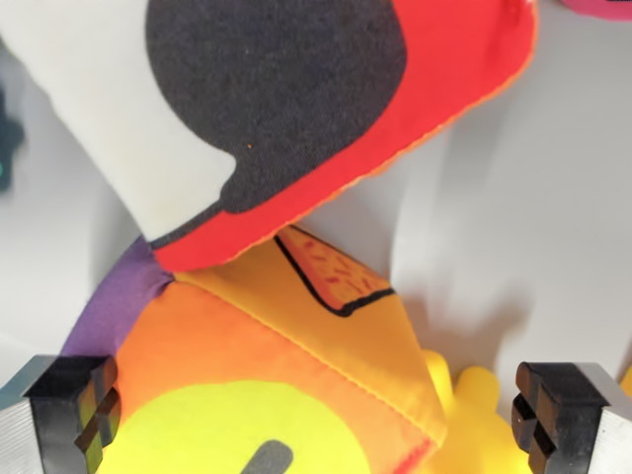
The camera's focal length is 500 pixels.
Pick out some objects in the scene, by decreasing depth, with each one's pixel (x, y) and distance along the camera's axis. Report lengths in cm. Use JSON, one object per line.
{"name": "dark teal toy", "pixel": [11, 133], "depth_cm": 16.3}
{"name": "yellow rubber toy", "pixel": [478, 440], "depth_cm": 14.7}
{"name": "orange plush fabric cube", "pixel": [293, 352], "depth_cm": 10.6}

